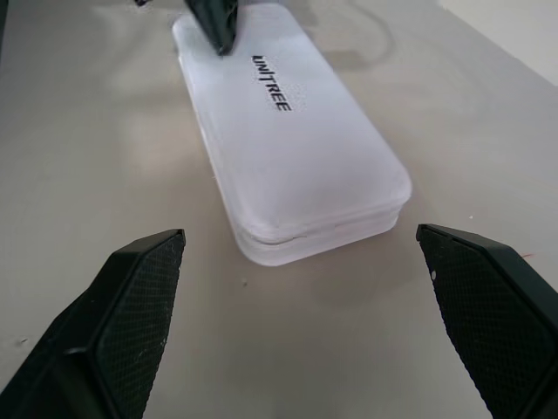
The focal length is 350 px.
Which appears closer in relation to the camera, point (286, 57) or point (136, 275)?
point (136, 275)

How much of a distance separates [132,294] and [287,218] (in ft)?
0.27

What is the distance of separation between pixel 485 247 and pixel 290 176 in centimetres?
9.1

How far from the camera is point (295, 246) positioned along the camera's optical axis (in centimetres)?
14.8

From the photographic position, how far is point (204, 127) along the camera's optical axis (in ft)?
0.58

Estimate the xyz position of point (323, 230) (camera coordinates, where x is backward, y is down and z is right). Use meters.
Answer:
(-0.146, 0.009, 0.021)

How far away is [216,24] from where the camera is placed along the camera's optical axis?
0.20 m

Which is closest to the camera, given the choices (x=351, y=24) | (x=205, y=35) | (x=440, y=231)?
(x=440, y=231)

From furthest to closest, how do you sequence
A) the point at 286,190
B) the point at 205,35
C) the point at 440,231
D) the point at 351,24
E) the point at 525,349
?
the point at 351,24 > the point at 205,35 > the point at 286,190 > the point at 440,231 > the point at 525,349

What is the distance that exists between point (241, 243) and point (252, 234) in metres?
0.02

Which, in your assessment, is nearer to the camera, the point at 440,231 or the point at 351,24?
the point at 440,231

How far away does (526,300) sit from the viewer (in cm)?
6.1

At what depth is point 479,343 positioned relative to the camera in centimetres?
7.2

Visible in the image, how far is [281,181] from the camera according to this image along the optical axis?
0.15m

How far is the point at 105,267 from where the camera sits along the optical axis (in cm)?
6.9

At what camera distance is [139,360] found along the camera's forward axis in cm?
6.8

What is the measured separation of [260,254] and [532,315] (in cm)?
10.3

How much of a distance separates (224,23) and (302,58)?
0.168 feet

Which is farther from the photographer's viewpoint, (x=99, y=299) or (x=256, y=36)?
(x=256, y=36)

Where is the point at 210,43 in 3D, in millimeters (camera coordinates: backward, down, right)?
(-213, -103, -40)

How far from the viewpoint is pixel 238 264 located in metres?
0.15

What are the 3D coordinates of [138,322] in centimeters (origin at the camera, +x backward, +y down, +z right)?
(-6.8, 2.2, -2.7)

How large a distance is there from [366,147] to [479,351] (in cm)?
11.3
